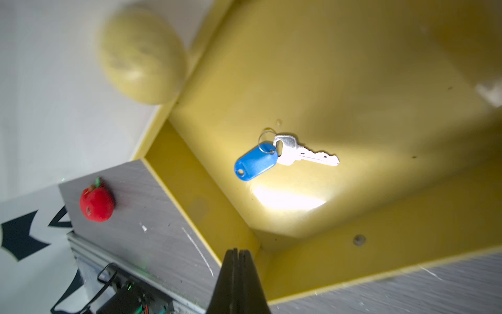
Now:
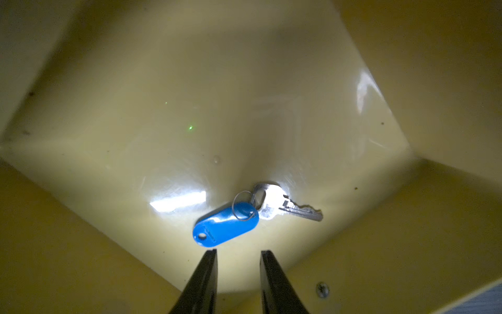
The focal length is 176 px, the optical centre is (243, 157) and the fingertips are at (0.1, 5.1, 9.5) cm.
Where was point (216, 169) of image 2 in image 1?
[276, 129]
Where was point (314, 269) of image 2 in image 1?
[355, 228]
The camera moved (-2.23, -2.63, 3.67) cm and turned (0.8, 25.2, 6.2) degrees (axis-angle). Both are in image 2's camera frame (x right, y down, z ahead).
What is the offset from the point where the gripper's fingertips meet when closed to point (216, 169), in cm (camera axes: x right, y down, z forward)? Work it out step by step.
Match in image 1: (276, 129)
Lens distortion: small, but non-square pixels can throw off triangulation
Depth ≈ 11.1 cm
Right of the camera = (x - centre x) × depth / focal length = (216 - 243) × 11.1 / 176 = -1.7 cm
Down from the camera = (y - centre y) × depth / focal length = (169 - 157) × 11.1 / 176 = 0.8 cm
From the fingertips = (right, down, depth) - fingertips = (-1.7, 0.8, 11.1) - (0.1, 5.1, 9.5) = (-1.8, -4.3, 1.6) cm
Between the fingers? no
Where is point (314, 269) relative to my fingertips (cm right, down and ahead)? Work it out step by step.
Match in image 1: (355, 228)
Lens distortion: small
With the camera's turn undone = (355, 228) rotated by (-0.8, -25.2, -6.2) degrees = (272, 213)
Shift in y = 213 - 269 = -56 px
Pixels from centre = 213 - 157 = 56 px
Depth = (focal length × move down - pixels from centre × move ahead) / shift = (176 × (-2.63) - 56 × 3.67) / (-56) = (-462.88 - 205.52) / (-56) = -668.4 / (-56) = 11.9 cm
Right of the camera ≈ 4.9 cm
Down from the camera ≈ 7.0 cm
From the fingertips = (right, down, depth) - fingertips = (4.9, 7.0, 11.9) - (0.1, 5.1, 9.5) = (4.8, 1.9, 2.4) cm
Between the fingers? no
